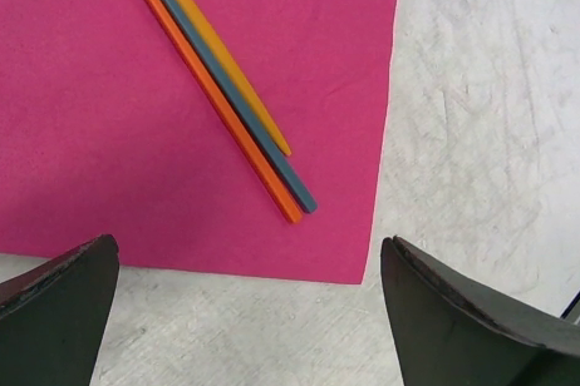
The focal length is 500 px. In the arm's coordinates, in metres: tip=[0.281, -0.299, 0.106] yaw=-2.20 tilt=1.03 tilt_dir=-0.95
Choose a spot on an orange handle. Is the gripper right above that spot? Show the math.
Orange handle: pixel (288, 206)
Where the gripper would land: (171, 238)
Error right in the picture ≈ 0.058 m
Error up in the picture ≈ 0.016 m
Picture right, in the arm's axes = (cos(yaw), sin(yaw)) = (cos(-2.20), sin(-2.20)) = (-0.589, -0.808)
Picture up, in the arm's axes = (-sin(yaw), cos(yaw)) = (0.808, -0.589)
Move = error right × picture right + error up × picture up = 0.058 × (-0.589, -0.808) + 0.016 × (0.808, -0.589) = (-0.021, -0.056) m
New position = tip + move = (0.281, -0.299) + (-0.021, -0.056) = (0.260, -0.355) m
Distance to move = √((-0.021)² + (-0.056)²) = 0.060 m
Lined up (within 0.02 m)? 0.060 ≥ 0.02, so no
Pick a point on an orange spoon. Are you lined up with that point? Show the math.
Orange spoon: pixel (198, 20)
Where the gripper would land: (171, 238)
Error right in the picture ≈ 0.007 m
Error up in the picture ≈ 0.102 m
Picture right, in the arm's axes = (cos(yaw), sin(yaw)) = (cos(-2.20), sin(-2.20)) = (-0.589, -0.808)
Picture up, in the arm's axes = (-sin(yaw), cos(yaw)) = (0.808, -0.589)
Move = error right × picture right + error up × picture up = 0.007 × (-0.589, -0.808) + 0.102 × (0.808, -0.589) = (0.078, -0.066) m
New position = tip + move = (0.281, -0.299) + (0.078, -0.066) = (0.359, -0.365) m
Distance to move = √(0.078² + (-0.066)²) = 0.102 m
Lined up (within 0.02 m)? 0.102 ≥ 0.02, so no
